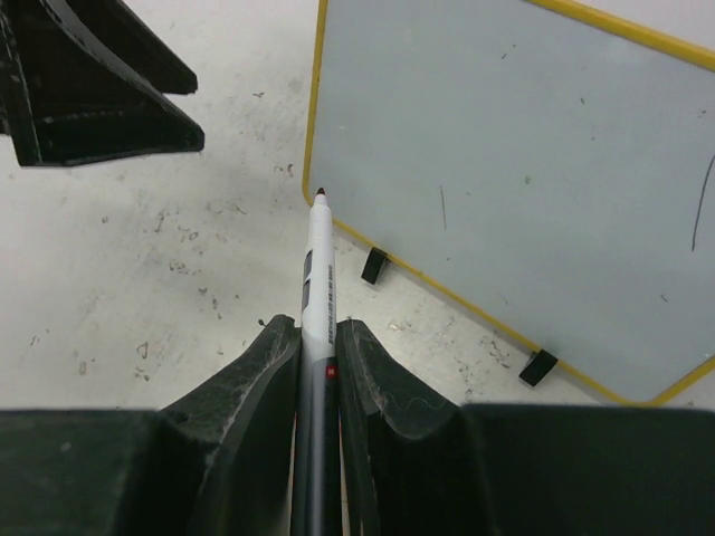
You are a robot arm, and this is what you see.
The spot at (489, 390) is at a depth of 0.371 meters.
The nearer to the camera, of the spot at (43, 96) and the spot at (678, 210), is the spot at (43, 96).
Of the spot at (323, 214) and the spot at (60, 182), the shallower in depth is the spot at (323, 214).
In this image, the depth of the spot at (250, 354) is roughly 0.106 meters.
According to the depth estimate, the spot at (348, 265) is 0.417 meters from the camera.
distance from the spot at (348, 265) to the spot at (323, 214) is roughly 0.247 meters
